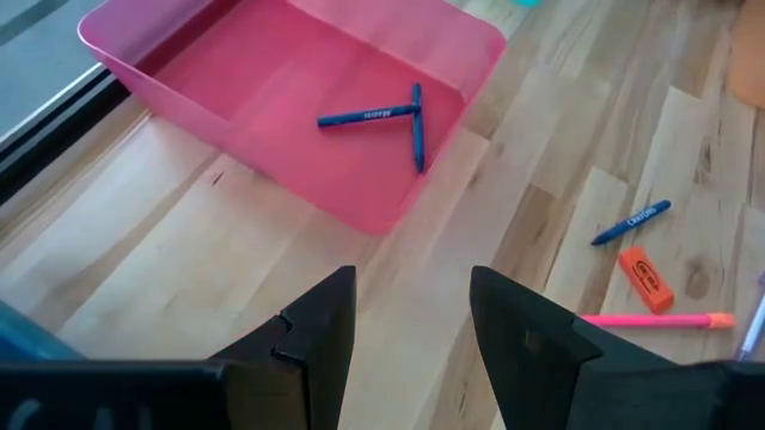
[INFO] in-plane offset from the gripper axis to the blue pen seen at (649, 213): right 0.212 meters and down 0.051 meters
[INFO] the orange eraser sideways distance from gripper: right 0.190 meters
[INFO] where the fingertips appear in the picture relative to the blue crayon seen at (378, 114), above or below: below
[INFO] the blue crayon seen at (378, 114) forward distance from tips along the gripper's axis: 0.241 meters
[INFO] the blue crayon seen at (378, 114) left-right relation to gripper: left
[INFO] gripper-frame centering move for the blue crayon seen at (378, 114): left 0.017 meters and up 0.027 meters
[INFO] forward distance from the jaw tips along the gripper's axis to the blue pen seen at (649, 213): 0.210 meters
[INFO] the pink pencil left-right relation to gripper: right
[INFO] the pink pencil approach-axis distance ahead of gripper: 0.150 meters
